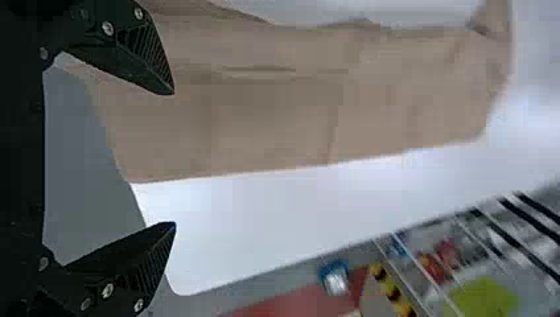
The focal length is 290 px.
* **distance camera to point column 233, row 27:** 0.381 metres.
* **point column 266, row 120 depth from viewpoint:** 0.469 metres.
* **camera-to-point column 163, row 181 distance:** 0.456 metres.
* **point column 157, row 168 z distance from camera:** 0.446 metres.
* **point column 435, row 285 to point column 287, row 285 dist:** 1.113 metres.
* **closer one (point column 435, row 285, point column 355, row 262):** Point column 435, row 285.
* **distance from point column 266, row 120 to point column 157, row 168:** 0.186 metres.
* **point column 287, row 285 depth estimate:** 2.278 metres.
